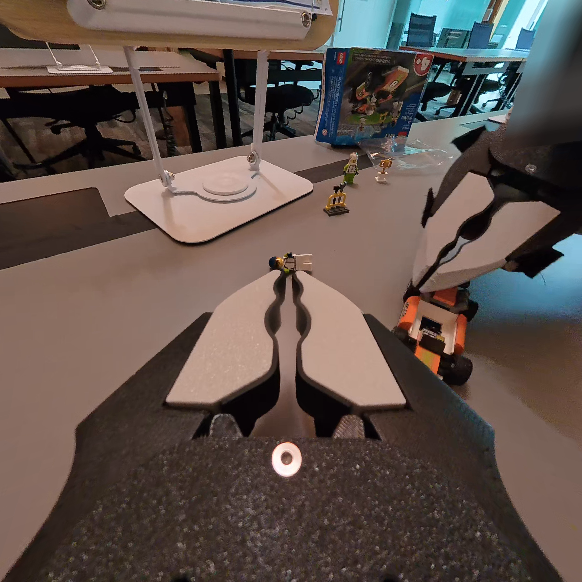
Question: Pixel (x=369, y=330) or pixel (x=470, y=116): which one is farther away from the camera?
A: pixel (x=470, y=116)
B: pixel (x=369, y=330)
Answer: A

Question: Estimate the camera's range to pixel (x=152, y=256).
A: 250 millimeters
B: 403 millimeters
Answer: A

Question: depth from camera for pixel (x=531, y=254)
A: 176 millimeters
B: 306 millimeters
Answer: A

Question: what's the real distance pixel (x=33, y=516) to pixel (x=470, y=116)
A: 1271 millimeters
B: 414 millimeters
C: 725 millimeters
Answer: A

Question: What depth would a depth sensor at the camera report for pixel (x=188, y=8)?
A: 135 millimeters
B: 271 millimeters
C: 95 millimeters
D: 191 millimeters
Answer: D

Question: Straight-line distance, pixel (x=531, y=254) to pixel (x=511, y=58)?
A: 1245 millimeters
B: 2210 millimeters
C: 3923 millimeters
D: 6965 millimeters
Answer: C

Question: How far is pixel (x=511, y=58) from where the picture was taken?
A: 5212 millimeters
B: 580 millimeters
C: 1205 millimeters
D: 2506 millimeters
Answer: D

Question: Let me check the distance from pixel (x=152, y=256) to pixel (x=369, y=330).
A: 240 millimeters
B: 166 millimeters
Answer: A

